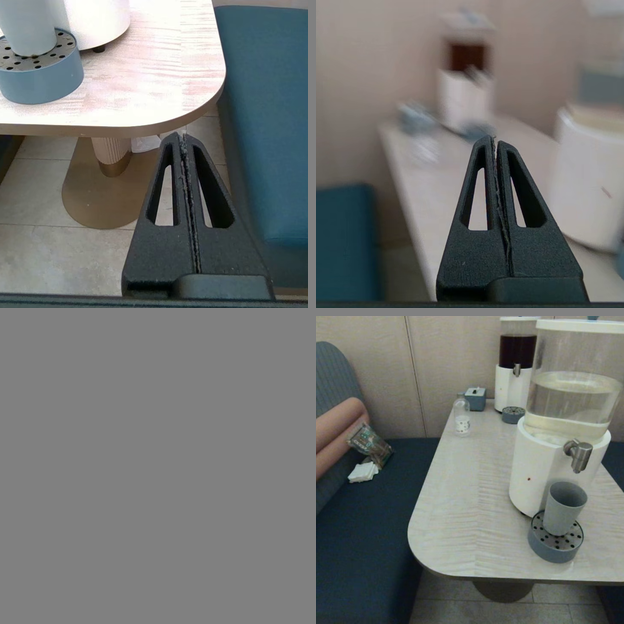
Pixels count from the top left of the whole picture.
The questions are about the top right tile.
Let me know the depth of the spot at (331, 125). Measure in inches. ~48.9 in
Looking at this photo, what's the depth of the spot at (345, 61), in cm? ~117.3 cm
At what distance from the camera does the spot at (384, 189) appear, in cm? ~145.0 cm
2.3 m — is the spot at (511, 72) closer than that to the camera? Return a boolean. true
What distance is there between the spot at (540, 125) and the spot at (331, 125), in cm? ~114.4 cm
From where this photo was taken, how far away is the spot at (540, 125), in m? ~1.691 m
